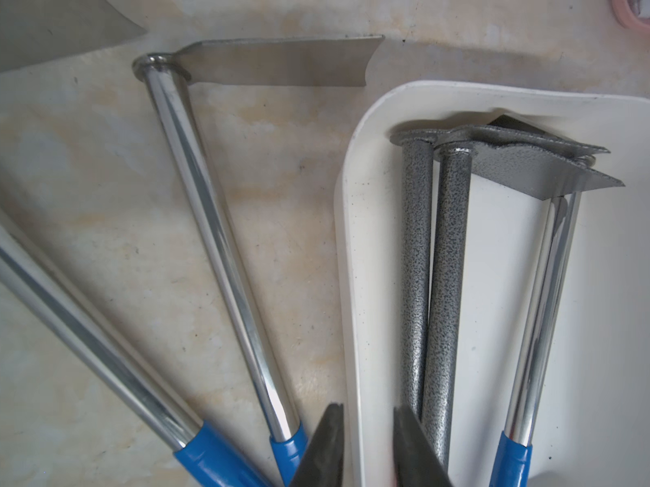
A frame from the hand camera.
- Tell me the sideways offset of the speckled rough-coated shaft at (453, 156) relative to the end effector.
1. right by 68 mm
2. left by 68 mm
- 1.
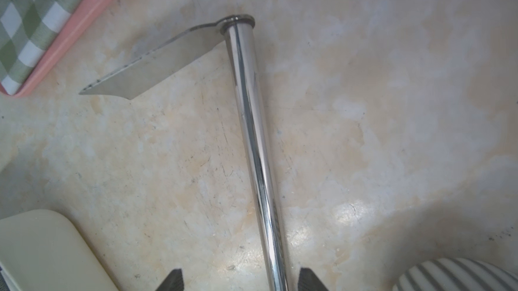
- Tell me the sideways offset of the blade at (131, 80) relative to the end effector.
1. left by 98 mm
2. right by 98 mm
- 1.
